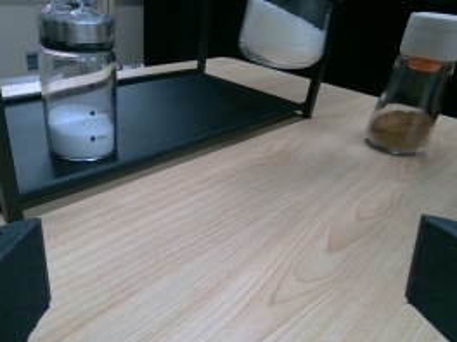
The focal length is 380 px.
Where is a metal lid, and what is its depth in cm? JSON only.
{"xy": [77, 28], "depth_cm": 27.9}
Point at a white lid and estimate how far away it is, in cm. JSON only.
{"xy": [440, 38], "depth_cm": 36.0}
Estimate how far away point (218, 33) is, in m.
1.242
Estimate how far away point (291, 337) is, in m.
0.205
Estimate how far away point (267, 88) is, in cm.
61.5
